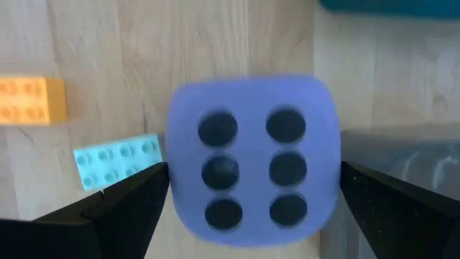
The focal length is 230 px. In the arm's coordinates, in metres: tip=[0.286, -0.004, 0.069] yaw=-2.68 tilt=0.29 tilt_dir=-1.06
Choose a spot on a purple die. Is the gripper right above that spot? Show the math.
Purple die: pixel (253, 136)
Spot straight below the gripper: (253, 170)
Offset right in the picture ~ -0.001 m
Offset up in the picture ~ 0.016 m
Picture right, in the arm's axes = (cos(yaw), sin(yaw)) = (cos(-2.68), sin(-2.68)) = (-0.895, -0.445)
Picture up, in the arm's axes = (-sin(yaw), cos(yaw)) = (0.445, -0.895)
Move = offset right * picture right + offset up * picture up = -0.001 * (-0.895, -0.445) + 0.016 * (0.445, -0.895) = (0.008, -0.014) m
New position = tip + move = (0.286, -0.004) + (0.008, -0.014) = (0.294, -0.018) m
Length of the move = sqrt(0.008**2 + (-0.014)**2) = 0.016 m
Lined up (within 0.02 m)? 0.016 < 0.02, so yes
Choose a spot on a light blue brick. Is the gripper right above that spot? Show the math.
Light blue brick: pixel (109, 161)
Spot straight below the gripper: (253, 170)
Offset right in the picture ~ -0.099 m
Offset up in the picture ~ -0.009 m, after correcting for the viewing angle (in raw pixels, the point is above the landing spot)
Picture right, in the arm's axes = (cos(yaw), sin(yaw)) = (cos(-2.68), sin(-2.68)) = (-0.895, -0.445)
Picture up, in the arm's axes = (-sin(yaw), cos(yaw)) = (0.445, -0.895)
Move = offset right * picture right + offset up * picture up = -0.099 * (-0.895, -0.445) + (-0.009) * (0.445, -0.895) = (0.085, 0.052) m
New position = tip + move = (0.286, -0.004) + (0.085, 0.052) = (0.371, 0.048) m
Length of the move = sqrt(0.085**2 + 0.052**2) = 0.100 m
Lined up (within 0.02 m)? 0.100 >= 0.02, so no
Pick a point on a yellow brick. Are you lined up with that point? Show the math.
Yellow brick: pixel (32, 96)
Spot straight below the gripper: (253, 170)
Offset right in the picture ~ -0.142 m
Offset up in the picture ~ 0.037 m
Picture right, in the arm's axes = (cos(yaw), sin(yaw)) = (cos(-2.68), sin(-2.68)) = (-0.895, -0.445)
Picture up, in the arm's axes = (-sin(yaw), cos(yaw)) = (0.445, -0.895)
Move = offset right * picture right + offset up * picture up = -0.142 * (-0.895, -0.445) + 0.037 * (0.445, -0.895) = (0.144, 0.030) m
New position = tip + move = (0.286, -0.004) + (0.144, 0.030) = (0.430, 0.026) m
Length of the move = sqrt(0.144**2 + 0.030**2) = 0.147 m
Lined up (within 0.02 m)? 0.147 >= 0.02, so no
